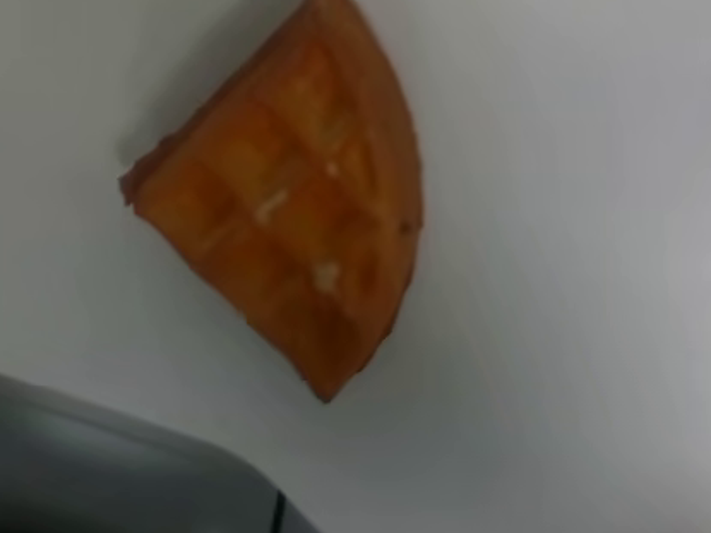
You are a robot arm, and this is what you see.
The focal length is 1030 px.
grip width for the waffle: 7 cm.
